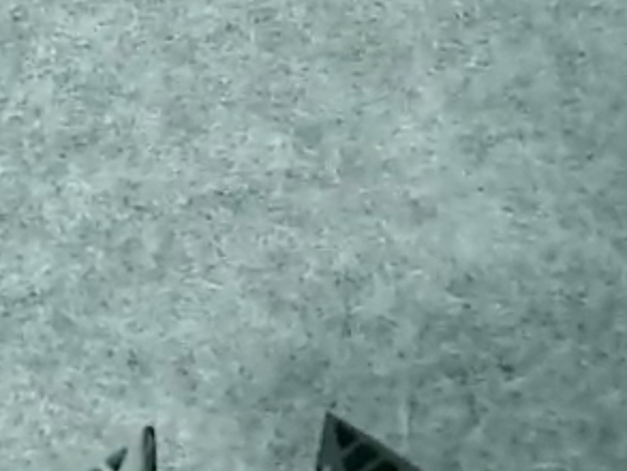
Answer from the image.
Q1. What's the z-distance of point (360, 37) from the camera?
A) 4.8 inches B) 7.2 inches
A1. B) 7.2 inches

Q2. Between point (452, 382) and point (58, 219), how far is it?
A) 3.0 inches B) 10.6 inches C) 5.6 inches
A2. A) 3.0 inches

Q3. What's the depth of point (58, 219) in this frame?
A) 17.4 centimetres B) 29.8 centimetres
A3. A) 17.4 centimetres

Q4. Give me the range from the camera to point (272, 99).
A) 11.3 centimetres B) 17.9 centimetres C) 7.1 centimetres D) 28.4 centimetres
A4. B) 17.9 centimetres

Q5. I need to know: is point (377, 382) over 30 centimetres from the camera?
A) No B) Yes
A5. A) No

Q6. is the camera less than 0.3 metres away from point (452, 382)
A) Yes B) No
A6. A) Yes

